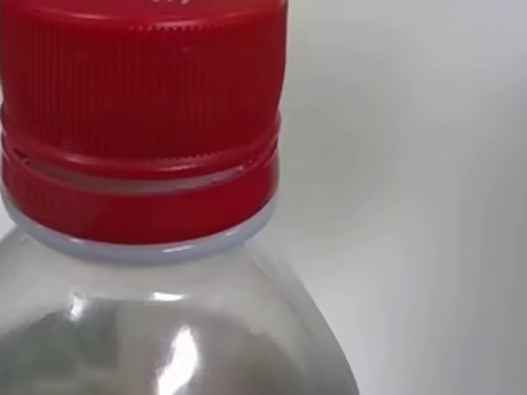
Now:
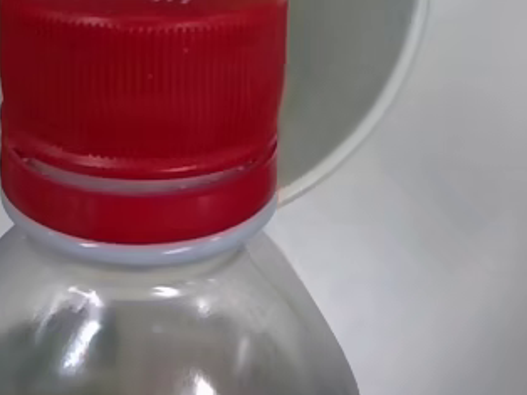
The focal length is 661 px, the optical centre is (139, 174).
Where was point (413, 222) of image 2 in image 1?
[311, 180]
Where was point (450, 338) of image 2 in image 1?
[340, 303]
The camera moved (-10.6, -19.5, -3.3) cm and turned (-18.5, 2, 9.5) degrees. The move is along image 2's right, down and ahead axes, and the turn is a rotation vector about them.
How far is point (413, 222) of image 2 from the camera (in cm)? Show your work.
Match in image 1: (311, 180)
Lens distortion: small
Corrected for the turn = (311, 180) rotated by (18.5, -2, -9.5) degrees = (276, -67)
Disparity in y = -67 - 222 = -289 px
Pixels from centre = -67 - 174 = -241 px
Depth = (focal length * move down - pixels from centre * move ahead) / disparity = (661 * (-19.5) - (-241) * (-3.3)) / (-289) = (-12889.5 - 795.3) / (-289) = -13684.8 / (-289) = 47.4 cm
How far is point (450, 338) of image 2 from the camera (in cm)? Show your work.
Match in image 1: (340, 303)
Lens distortion: small
Corrected for the turn = (340, 303) rotated by (18.5, -2, -9.5) degrees = (315, 56)
Disparity in y = 56 - 338 = -282 px
Pixels from centre = 56 - 174 = -118 px
Depth = (focal length * move down - pixels from centre * move ahead) / disparity = (661 * (-19.5) - (-118) * (-3.3)) / (-282) = (-12889.5 - 389.4) / (-282) = -13278.9 / (-282) = 47.1 cm
